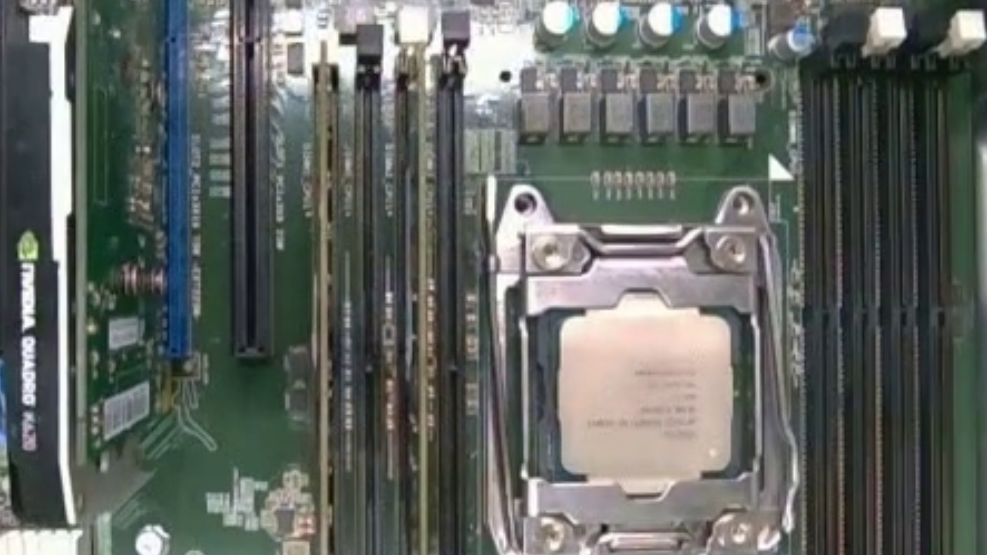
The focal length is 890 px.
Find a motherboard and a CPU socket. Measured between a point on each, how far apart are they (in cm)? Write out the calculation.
Motherboard: at (237, 235), depth: about 21.5 cm
CPU socket: at (638, 431), depth: about 21.5 cm
Gap across the image: about 10.9 cm
Depth gap = 21.5 - 21.5 = 0.0 cm
Total distance = sqrt(gap across the image^2 + depth gap^2) = sqrt(10.9^2 + 0.0^2) = 10.9 cm
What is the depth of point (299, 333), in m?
0.219
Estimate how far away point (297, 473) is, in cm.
21.9
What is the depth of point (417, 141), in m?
0.219
